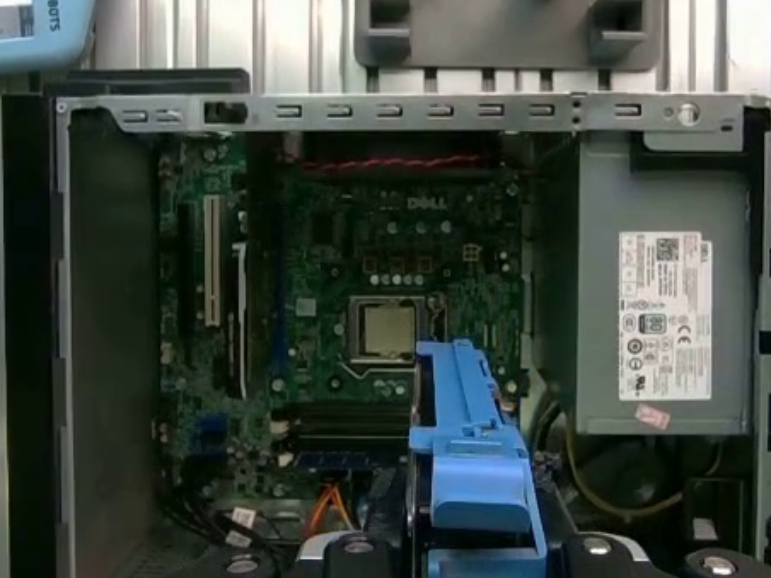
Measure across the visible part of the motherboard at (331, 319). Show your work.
Real size: about 24.3 cm
Opposite edges: (161, 319), (523, 321)
Size in pixels = sqrt((523 - 161)^2 + (321 - 319)^2) = 362 px
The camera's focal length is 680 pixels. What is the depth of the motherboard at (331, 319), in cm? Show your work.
Depth = focal length * real size / size in pixels = 680 * 24.3 / 362 = 45.6 cm
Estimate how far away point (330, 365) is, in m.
0.452
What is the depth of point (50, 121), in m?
0.298
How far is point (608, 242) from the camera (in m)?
0.308
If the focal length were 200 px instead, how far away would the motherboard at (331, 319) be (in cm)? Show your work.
Depth = focal length * real size / size in pixels = 200 * 24.3 / 362 = 13.4 cm
